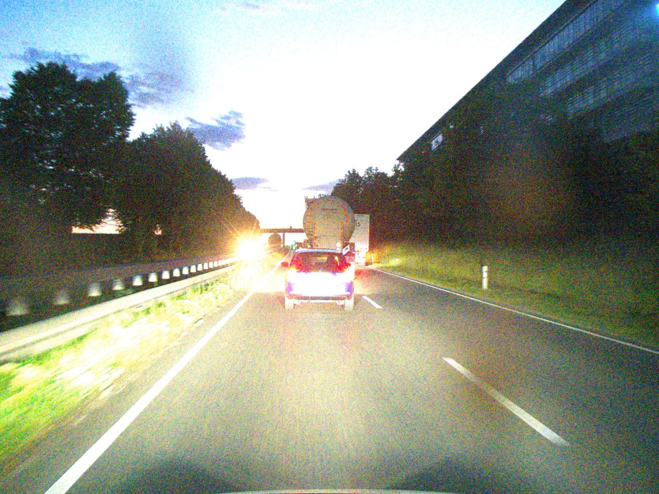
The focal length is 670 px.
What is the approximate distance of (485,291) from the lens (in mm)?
22533

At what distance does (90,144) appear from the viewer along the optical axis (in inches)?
1760

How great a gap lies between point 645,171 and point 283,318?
60.8ft

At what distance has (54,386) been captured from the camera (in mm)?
5880

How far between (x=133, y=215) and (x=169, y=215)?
11.7m

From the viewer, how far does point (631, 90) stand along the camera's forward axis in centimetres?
5501

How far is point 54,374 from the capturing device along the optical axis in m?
6.24

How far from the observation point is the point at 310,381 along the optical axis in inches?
297

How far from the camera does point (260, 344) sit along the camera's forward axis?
10.4 meters

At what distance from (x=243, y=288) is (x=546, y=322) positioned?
11.5 m

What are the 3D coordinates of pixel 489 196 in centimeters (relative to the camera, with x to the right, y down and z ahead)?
(1152, -349, 4807)

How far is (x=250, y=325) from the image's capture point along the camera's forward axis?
12.9 metres

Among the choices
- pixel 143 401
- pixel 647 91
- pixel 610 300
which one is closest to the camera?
pixel 143 401

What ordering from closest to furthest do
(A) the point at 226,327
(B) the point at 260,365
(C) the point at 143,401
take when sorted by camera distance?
(C) the point at 143,401
(B) the point at 260,365
(A) the point at 226,327

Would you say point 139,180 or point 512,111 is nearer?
point 512,111

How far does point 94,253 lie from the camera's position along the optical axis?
56336 mm

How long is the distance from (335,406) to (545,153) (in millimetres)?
40855

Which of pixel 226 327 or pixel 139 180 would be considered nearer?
pixel 226 327

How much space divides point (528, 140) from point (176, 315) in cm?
4052

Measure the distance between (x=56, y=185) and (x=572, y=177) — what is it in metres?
34.2

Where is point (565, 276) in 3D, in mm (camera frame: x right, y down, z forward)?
(8013, 953, 22854)

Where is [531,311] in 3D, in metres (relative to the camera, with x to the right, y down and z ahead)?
(5.09, 1.55, 16.92)

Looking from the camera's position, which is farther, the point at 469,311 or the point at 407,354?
the point at 469,311
